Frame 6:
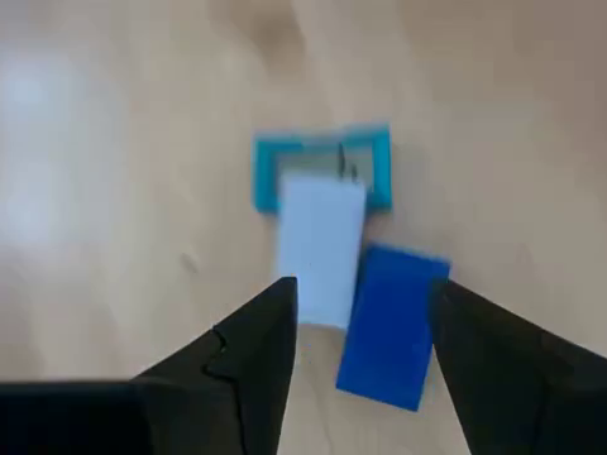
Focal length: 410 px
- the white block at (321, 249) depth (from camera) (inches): 6.9
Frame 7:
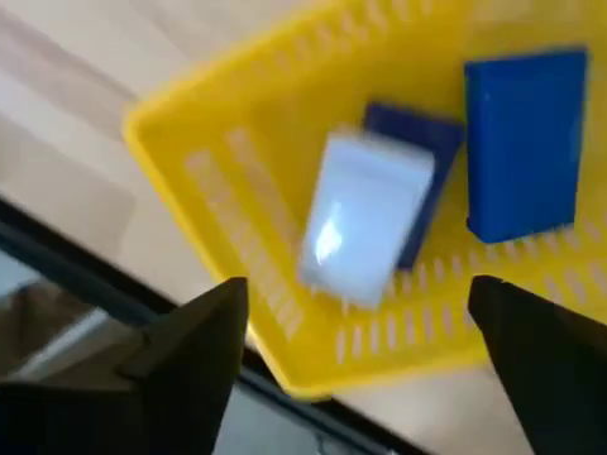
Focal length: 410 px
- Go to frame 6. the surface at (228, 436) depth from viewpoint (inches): 2.2
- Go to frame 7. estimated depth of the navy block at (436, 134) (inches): 5.4
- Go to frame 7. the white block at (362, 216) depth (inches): 5.1
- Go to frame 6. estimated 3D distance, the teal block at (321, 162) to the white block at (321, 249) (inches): 1.8
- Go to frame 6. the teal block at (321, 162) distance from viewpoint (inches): 7.7
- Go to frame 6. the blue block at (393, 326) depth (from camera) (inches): 6.7
